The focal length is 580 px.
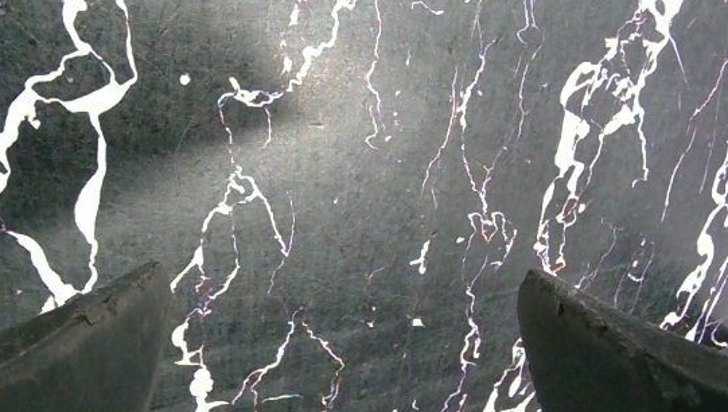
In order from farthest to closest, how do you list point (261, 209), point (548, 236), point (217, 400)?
point (548, 236)
point (217, 400)
point (261, 209)

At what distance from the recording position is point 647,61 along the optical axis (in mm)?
260

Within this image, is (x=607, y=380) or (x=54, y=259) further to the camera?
(x=54, y=259)

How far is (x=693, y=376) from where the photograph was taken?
0.078m

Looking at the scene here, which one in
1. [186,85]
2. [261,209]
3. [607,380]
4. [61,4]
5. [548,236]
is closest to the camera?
[607,380]

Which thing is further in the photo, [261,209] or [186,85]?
[261,209]

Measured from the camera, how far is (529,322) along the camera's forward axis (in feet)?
0.464

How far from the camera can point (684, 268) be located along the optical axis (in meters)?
0.360

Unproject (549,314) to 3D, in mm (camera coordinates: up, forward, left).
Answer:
(-23, 126, -40)

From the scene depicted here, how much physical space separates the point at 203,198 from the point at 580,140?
169 millimetres

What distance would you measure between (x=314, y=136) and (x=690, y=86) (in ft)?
0.652

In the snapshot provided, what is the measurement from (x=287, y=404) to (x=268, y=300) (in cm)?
5.8

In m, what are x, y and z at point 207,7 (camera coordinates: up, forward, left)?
(0.056, 0.162, 0.044)

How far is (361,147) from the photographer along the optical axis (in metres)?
0.207

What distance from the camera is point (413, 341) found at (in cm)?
26.8

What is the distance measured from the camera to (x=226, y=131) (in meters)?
0.181

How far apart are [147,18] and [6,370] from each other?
10.7 centimetres

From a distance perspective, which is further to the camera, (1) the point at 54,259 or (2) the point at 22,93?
(1) the point at 54,259

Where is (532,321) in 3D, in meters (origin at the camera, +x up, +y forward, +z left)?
(-0.027, 0.138, -0.040)

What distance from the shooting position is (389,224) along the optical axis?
0.755 feet

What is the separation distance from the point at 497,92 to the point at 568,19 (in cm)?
4.0

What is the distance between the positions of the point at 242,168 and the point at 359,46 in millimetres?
55

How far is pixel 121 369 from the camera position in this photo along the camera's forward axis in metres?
0.116
